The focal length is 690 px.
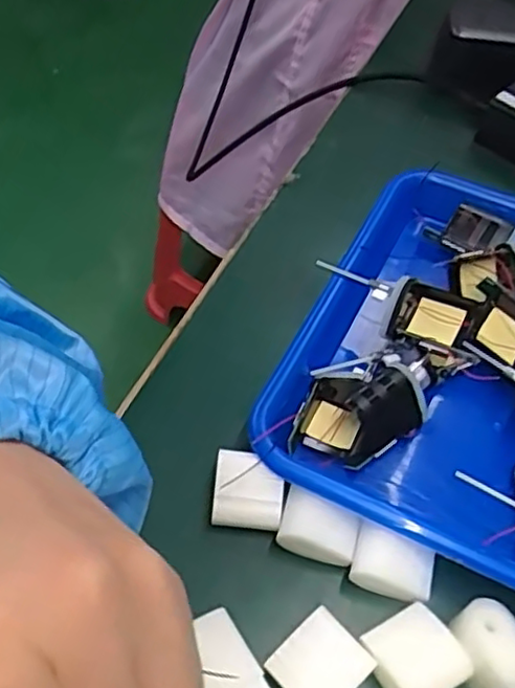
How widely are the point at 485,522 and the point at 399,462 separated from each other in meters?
0.051

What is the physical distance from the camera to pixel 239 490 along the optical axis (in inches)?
12.65

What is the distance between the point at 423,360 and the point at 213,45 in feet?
2.385

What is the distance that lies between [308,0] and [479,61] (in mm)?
336

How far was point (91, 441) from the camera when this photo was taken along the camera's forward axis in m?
0.199

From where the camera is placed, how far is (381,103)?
22.66 inches

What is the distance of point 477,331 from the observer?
38.5 centimetres

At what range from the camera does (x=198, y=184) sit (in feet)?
3.495

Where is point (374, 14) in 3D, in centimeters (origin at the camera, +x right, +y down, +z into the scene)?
(11.9, -33.7, 73.3)

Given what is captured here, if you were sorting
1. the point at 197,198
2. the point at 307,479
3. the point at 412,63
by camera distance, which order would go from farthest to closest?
the point at 197,198 → the point at 412,63 → the point at 307,479

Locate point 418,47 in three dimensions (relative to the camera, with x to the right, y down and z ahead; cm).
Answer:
(12.6, -23.3, 56.4)

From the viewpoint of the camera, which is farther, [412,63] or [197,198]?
[197,198]

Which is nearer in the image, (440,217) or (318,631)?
(318,631)

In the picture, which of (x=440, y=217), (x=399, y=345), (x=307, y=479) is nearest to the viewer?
(x=307, y=479)

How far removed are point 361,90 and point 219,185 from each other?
1.572 feet

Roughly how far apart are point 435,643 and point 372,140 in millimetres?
409

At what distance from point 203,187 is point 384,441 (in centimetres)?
77.7

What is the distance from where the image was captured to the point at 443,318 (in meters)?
0.372

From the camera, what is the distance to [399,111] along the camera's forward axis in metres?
0.574

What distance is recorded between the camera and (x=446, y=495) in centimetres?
33.6

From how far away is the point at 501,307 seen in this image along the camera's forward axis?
1.280 feet

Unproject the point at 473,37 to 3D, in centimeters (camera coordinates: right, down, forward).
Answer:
(16.2, -23.0, 54.0)
